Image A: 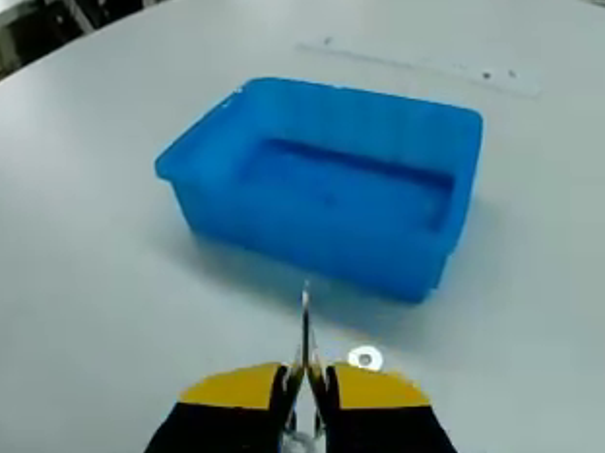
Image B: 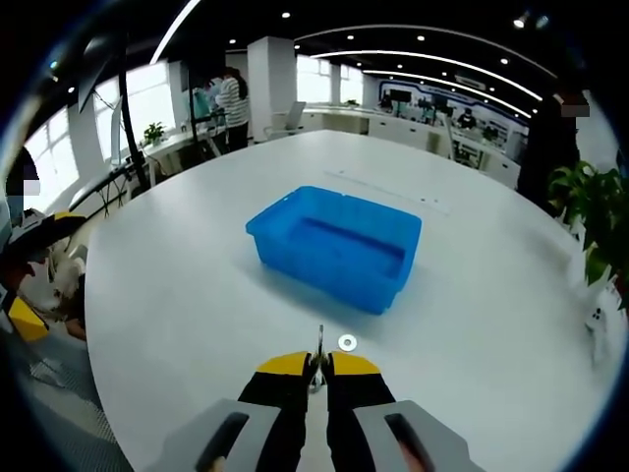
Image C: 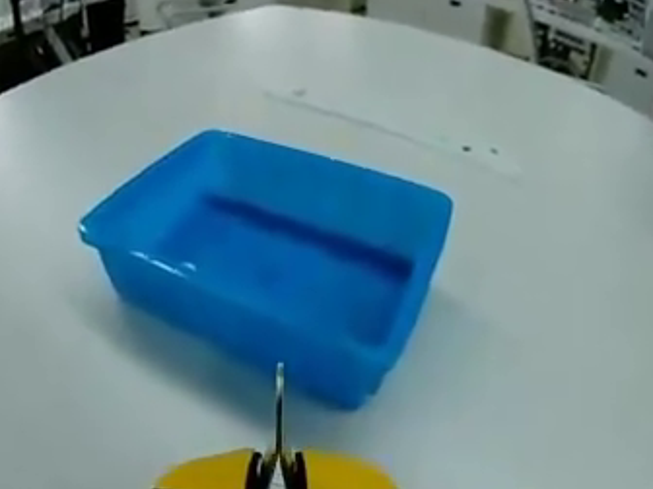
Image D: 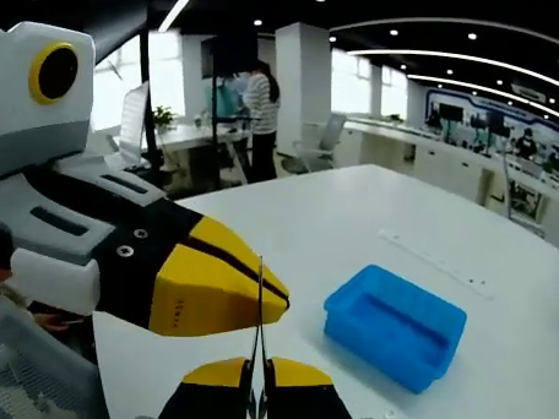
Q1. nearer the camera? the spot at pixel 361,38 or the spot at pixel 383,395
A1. the spot at pixel 383,395

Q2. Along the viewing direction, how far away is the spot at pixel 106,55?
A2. around 0.566 m

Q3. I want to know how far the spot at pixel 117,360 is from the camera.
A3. around 0.232 m

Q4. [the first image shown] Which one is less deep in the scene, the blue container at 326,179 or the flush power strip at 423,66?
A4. the blue container

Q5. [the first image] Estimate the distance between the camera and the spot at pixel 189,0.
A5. around 0.700 m

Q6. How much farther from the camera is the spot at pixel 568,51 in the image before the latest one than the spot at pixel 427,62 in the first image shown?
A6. 3.051 m

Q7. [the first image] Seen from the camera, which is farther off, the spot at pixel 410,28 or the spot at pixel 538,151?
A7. the spot at pixel 410,28

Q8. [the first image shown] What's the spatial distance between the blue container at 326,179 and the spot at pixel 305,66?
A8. around 0.198 m

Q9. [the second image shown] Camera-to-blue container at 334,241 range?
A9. around 0.267 m

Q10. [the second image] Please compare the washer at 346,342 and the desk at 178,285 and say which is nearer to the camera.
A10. the washer

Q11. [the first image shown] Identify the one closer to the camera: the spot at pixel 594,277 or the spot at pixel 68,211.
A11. the spot at pixel 594,277

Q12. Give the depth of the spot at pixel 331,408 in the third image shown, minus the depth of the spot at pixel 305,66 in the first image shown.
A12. -0.234 m

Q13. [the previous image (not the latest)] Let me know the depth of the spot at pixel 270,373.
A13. around 0.189 m

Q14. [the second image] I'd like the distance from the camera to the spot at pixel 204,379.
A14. around 0.136 m

